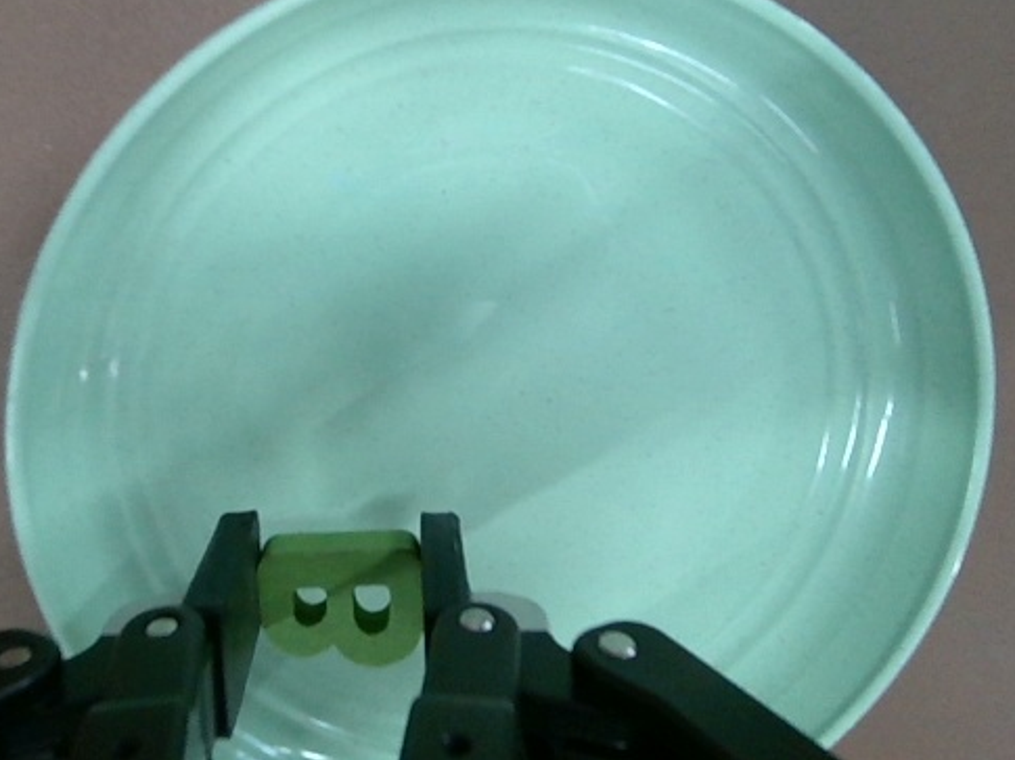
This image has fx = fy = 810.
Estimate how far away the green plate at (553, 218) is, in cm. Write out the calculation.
Real size ≈ 18.9 cm
Opposite edges: (40, 259), (993, 380)
Size in pixels = √((993 − 40)² + (380 − 259)²) = 961 px
Distance from the camera = focal length × real size ÷ size in pixels = 810 × 18.9 ÷ 961 = 15.9 cm
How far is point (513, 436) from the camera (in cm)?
18.4
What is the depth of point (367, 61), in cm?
16.4
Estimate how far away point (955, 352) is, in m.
0.17
